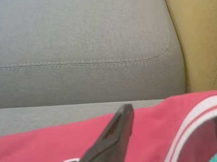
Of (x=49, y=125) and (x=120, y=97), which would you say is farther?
(x=120, y=97)

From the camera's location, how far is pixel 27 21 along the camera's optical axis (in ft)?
1.503

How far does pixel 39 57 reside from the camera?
0.407 meters

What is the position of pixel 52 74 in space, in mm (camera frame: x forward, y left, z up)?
(402, 91, 11)

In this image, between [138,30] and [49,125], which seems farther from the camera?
[138,30]

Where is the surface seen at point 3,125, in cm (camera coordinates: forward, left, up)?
(26.9, 11.1, -5.0)

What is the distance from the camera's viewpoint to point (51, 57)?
404mm

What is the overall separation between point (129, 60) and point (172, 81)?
0.095m

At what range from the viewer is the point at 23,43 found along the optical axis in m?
0.424

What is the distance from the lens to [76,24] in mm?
444

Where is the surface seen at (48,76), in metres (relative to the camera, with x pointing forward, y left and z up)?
(0.403, 0.098, 0.007)

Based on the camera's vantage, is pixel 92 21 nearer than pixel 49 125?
No

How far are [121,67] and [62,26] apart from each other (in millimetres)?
139

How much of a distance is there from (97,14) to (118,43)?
0.097 meters

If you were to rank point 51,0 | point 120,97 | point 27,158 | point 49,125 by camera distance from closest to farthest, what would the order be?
point 27,158 → point 49,125 → point 120,97 → point 51,0

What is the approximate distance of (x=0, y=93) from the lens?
417 mm

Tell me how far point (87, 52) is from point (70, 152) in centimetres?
21.8

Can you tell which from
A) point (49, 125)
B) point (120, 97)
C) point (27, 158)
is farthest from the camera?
point (120, 97)

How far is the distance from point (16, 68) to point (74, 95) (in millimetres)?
101

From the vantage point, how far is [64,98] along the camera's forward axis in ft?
1.349

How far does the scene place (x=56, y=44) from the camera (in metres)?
0.415

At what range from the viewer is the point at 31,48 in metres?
0.416

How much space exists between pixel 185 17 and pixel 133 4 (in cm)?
13.4
